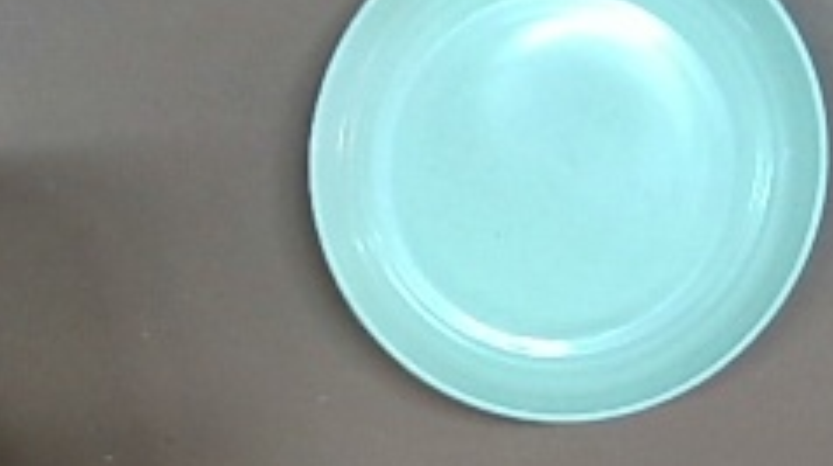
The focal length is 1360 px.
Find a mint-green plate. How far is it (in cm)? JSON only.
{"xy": [568, 145], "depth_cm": 53.6}
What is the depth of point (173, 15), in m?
0.534
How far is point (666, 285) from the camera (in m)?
0.545
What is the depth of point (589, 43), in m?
0.527
